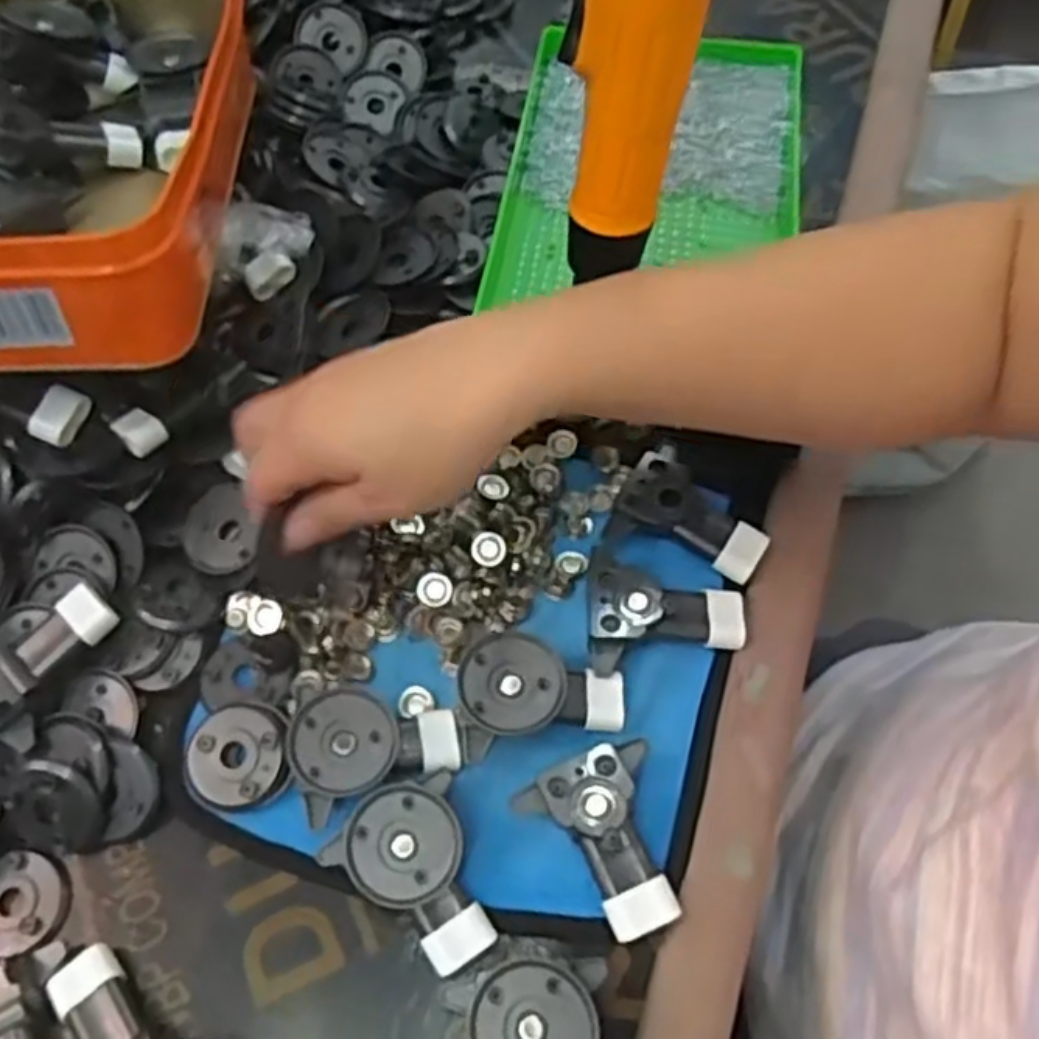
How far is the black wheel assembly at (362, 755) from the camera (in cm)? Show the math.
Edge pixels: (294, 779), (451, 711)
Physical size ≈ 6.8 cm
Size in the image = √((451 − 294)² + (779 − 711)²) = 171 px
Focal length ≈ 950 px
Distance from the camera = focal length × physical size ÷ size in the image = 950 × 6.8 ÷ 171 = 37.8 cm
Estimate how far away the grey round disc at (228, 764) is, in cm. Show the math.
Edge pixels: (234, 704), (234, 811)
Physical size ≈ 4.4 cm
Size in the image = 811 − 704 = 107 px
Distance from the camera = focal length × physical size ÷ size in the image = 950 × 4.4 ÷ 107 = 39.1 cm
